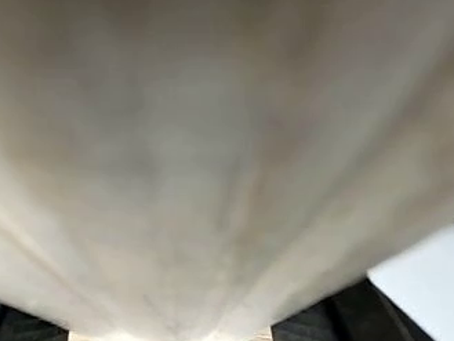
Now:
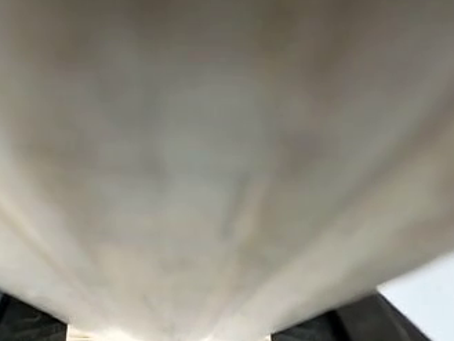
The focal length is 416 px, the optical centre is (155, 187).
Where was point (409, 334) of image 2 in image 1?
on the gripper
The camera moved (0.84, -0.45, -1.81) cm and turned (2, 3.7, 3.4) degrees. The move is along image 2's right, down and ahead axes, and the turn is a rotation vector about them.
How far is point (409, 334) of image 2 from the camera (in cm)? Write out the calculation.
Same point in image 1: it moves with the camera, so can't triangulate
Estimated depth ~ 6.1 cm
